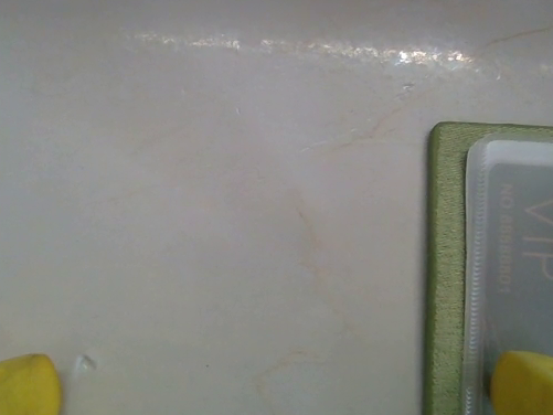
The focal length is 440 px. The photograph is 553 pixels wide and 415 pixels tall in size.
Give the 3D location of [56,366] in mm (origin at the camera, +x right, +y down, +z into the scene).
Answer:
(-50, 37, 97)

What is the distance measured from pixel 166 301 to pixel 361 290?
0.046 metres

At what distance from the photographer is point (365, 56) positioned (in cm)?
11.1

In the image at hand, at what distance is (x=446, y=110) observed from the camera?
110mm

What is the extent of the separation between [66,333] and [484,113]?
11.5 centimetres

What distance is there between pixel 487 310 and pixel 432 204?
28 millimetres

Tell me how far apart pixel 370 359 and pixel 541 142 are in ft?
0.220

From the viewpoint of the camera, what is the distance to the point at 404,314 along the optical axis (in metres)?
0.103

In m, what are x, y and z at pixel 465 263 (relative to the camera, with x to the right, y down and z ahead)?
(0.045, 0.013, 0.104)

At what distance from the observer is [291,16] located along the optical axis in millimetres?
111

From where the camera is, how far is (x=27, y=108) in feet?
0.342

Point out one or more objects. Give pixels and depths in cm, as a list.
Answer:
- card holder (448, 304): 10.3 cm

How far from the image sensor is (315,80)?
0.358 feet

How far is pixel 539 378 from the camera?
3.08 inches

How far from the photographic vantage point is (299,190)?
0.105 metres
